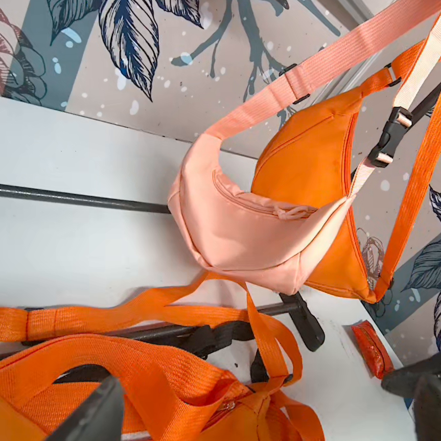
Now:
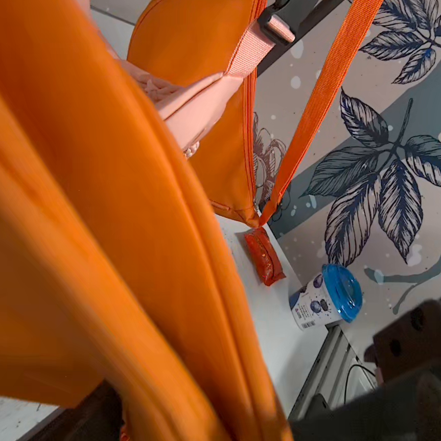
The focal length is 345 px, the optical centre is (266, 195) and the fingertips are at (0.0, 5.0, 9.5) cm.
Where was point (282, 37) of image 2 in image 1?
[384, 161]
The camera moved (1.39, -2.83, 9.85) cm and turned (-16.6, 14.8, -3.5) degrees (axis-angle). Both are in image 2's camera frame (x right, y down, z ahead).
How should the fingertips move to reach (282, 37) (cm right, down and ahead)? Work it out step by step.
Same point in image 1: (384, 161)
Lens distortion: small, but non-square pixels can throw off triangulation
Depth ≈ 28.8 cm
Right of the camera ≈ 1.4 cm
Down from the camera ≈ -12.4 cm
Offset = (right, down, depth) - fingertips = (1.4, -12.4, 28.8) - (0.0, 5.0, 9.5) = (1.4, -17.4, 19.3) cm
Is that point where the fingertips would close? no
